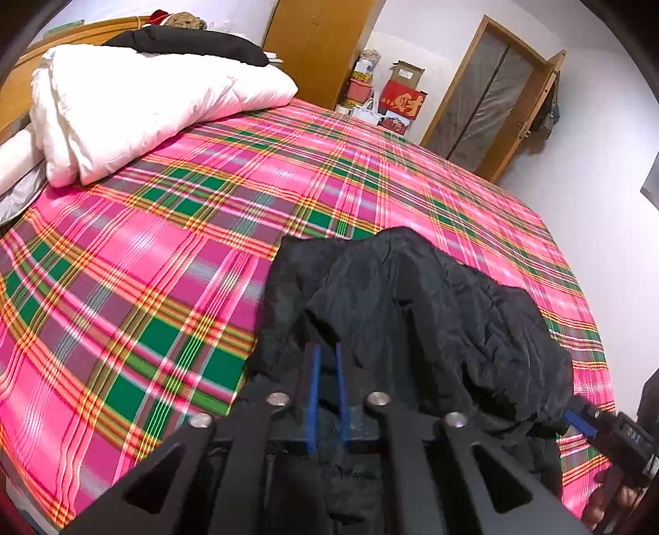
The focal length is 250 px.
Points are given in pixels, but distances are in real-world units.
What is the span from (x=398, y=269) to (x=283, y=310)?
11.4cm

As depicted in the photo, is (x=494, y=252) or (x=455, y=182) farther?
(x=455, y=182)

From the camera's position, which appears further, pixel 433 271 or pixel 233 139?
pixel 233 139

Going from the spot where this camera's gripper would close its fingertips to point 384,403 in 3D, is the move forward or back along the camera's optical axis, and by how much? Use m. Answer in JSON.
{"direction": "back", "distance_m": 0.061}

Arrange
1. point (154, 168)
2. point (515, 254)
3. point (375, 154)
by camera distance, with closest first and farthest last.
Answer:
point (154, 168) < point (515, 254) < point (375, 154)

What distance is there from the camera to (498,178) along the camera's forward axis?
218.6cm

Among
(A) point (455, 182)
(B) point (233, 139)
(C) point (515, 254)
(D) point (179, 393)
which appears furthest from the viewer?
(A) point (455, 182)

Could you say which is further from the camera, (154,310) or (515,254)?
(515,254)

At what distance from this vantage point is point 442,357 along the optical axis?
0.552 feet

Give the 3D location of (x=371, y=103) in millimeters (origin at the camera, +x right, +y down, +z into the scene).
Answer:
(430, -1691, 1915)

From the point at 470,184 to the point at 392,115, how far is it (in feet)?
5.552

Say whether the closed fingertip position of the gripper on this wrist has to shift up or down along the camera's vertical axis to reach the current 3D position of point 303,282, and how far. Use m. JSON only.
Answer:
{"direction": "up", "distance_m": 0.034}

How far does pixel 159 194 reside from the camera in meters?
0.321

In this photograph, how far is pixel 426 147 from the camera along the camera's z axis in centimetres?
248.2

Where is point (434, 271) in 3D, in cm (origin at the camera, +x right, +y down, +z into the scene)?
(11.0, -1.1, 23.8)

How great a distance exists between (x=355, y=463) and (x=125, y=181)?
0.521m

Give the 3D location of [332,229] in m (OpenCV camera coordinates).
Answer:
(0.010, -0.081, 0.382)

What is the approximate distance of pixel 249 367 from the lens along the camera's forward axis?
198 millimetres

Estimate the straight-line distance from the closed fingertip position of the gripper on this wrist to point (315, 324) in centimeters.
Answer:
7.2

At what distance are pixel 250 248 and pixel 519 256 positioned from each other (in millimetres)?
721

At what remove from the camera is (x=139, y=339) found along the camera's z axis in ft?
0.635

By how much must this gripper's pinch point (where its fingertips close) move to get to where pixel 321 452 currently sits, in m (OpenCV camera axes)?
(-0.003, 0.090, 0.023)

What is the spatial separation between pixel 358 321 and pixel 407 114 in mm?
2566

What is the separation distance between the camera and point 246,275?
0.288 meters

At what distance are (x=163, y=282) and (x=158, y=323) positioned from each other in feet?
0.174

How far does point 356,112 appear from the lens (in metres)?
1.849

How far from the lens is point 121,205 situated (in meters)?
0.282
